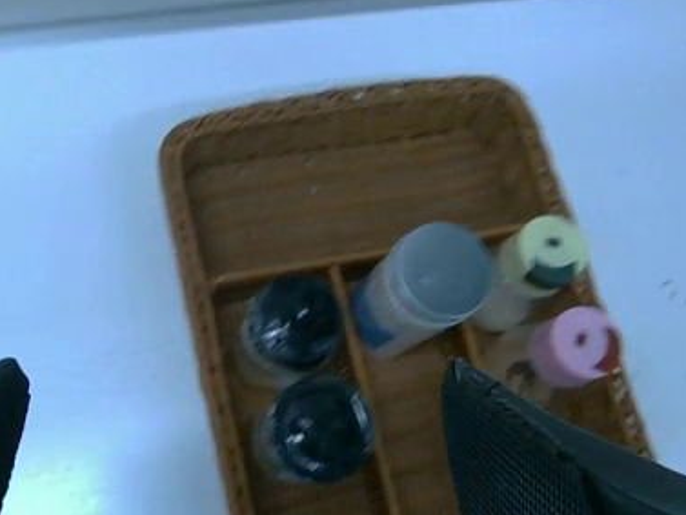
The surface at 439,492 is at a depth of 525 millimetres.
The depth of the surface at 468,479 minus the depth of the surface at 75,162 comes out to -413 millimetres.
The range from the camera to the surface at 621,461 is 95 millimetres.
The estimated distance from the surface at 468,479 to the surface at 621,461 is 38 millimetres.
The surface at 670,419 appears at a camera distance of 594 millimetres.
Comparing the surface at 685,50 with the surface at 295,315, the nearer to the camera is the surface at 295,315.
